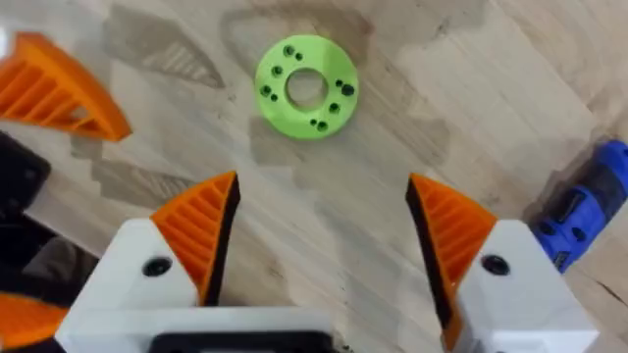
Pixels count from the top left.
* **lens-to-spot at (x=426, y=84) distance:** 32 centimeters
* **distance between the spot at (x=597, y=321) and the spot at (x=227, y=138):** 48 centimeters
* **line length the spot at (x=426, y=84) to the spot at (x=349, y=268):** 21 centimeters
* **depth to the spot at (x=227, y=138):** 34 centimeters
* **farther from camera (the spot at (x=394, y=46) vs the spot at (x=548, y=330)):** the spot at (x=394, y=46)
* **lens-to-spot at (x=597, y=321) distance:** 43 centimeters
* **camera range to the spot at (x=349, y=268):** 40 centimeters
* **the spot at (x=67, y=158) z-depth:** 35 centimeters
